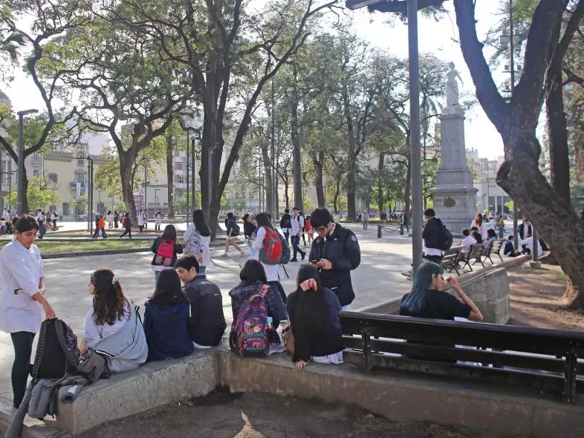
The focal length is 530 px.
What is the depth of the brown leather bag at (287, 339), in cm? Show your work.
Endpoints: (287, 325), (291, 353)
True span ≈ 26.9 cm
Apparent span = √((291 - 287)² + (353 - 325)²) = 28 px
Distance from the camera = focal length × true span / apparent span = 530 × 26.9 / 28 = 509.2 cm
